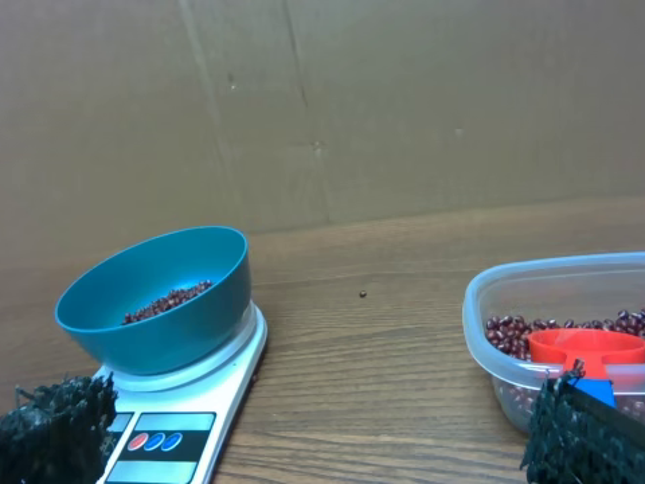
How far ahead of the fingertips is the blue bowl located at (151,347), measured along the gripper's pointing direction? 18.7cm
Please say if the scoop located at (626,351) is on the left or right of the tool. right
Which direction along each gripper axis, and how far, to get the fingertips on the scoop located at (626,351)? right by 17.1cm, then down by 8.9cm, then forward by 12.8cm
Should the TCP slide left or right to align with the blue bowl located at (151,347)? left
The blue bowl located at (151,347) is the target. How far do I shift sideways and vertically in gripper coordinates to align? left by 13.1cm, then down by 13.5cm
